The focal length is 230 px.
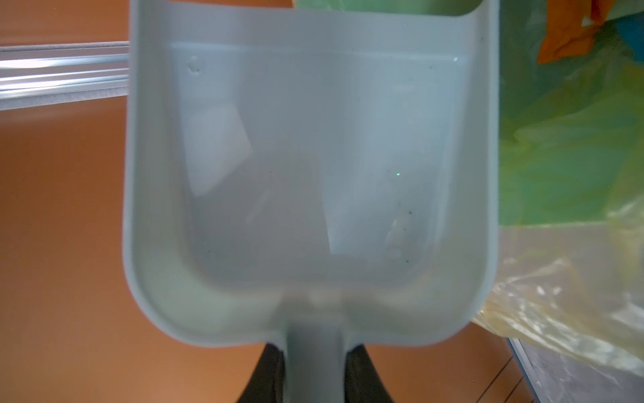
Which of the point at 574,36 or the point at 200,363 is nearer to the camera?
the point at 574,36

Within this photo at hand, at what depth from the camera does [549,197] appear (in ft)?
0.27

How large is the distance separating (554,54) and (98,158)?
1.683 ft

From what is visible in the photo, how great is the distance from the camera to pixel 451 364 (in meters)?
0.39

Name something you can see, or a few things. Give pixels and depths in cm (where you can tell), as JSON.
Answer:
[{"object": "dustpan", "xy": [314, 157]}, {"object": "orange scrap", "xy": [571, 37], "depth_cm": 19.1}]

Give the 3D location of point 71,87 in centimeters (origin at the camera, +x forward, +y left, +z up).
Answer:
(28.4, 30.6, 12.9)

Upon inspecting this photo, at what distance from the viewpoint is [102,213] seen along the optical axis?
28.2 centimetres

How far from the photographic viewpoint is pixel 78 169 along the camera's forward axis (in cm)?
28.3

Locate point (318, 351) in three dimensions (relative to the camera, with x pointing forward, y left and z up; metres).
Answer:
(0.071, -0.001, -0.045)

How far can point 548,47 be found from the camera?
0.21m

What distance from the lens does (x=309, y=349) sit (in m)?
0.07

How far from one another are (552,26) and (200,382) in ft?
1.68

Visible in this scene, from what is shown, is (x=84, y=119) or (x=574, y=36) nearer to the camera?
(x=574, y=36)

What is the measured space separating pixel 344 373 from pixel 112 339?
12.89 inches

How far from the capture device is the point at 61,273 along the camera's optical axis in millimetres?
259

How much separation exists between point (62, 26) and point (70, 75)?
0.05 meters

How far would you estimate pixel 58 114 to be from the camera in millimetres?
286

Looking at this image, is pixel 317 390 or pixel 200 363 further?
pixel 200 363
